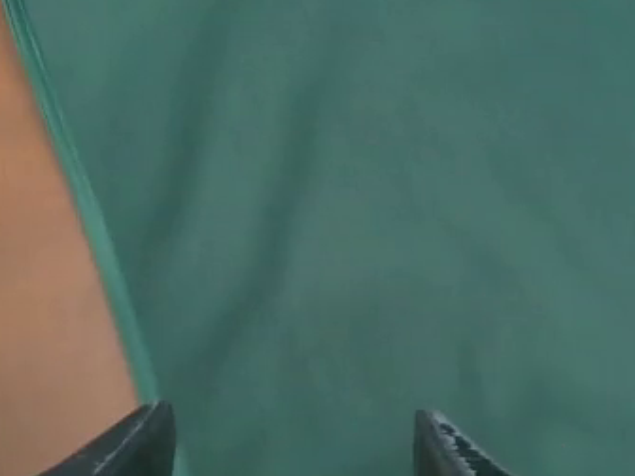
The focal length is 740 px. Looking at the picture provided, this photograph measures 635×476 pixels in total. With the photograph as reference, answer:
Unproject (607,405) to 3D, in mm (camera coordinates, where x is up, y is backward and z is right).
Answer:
(-62, -268, 108)

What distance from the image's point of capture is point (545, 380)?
0.877 feet

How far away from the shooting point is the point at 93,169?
0.267 m

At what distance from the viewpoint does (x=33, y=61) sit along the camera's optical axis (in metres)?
0.272

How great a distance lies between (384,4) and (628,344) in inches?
6.22

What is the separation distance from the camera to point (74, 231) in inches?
10.35

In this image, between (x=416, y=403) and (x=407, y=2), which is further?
(x=407, y=2)

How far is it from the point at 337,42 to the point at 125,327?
13.0 cm

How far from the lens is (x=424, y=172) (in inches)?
10.89

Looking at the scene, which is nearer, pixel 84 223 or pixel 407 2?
pixel 84 223

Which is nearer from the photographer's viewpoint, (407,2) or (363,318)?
(363,318)

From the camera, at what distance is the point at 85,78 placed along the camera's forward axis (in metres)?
0.272

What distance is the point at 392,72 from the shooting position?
0.925 feet

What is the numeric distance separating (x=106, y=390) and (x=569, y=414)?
16.8cm

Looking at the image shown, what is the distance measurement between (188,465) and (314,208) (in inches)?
4.01

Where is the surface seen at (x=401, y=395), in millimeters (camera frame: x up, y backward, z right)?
(-57, -262, 30)

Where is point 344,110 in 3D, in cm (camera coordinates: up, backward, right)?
(4.7, -27.8, 1.0)

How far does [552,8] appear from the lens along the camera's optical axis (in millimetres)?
291

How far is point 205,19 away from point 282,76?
0.035 m

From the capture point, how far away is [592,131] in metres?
0.285

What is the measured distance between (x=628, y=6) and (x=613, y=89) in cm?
3.5
